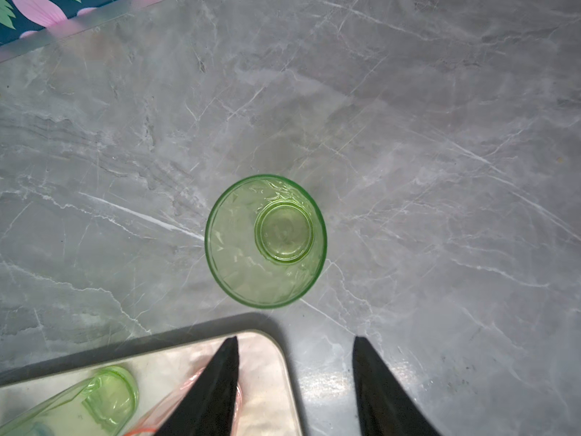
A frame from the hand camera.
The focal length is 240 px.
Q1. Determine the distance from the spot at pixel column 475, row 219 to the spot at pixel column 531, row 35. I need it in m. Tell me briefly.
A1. Roughly 0.171 m in a straight line.

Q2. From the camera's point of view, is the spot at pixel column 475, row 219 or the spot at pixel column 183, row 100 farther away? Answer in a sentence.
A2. The spot at pixel column 183, row 100 lies farther out.

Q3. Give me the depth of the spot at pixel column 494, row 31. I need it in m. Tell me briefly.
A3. About 0.225 m from the camera.

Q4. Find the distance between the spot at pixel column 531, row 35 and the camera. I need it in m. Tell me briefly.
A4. 0.221 m from the camera.

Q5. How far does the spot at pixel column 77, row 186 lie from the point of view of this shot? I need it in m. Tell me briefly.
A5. Looks like 0.286 m.

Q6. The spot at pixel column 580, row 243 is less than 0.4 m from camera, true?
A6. yes

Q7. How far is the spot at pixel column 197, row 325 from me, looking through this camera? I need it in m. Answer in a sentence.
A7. It's about 0.267 m away.

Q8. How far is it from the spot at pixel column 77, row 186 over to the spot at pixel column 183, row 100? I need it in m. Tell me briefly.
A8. Around 0.157 m.

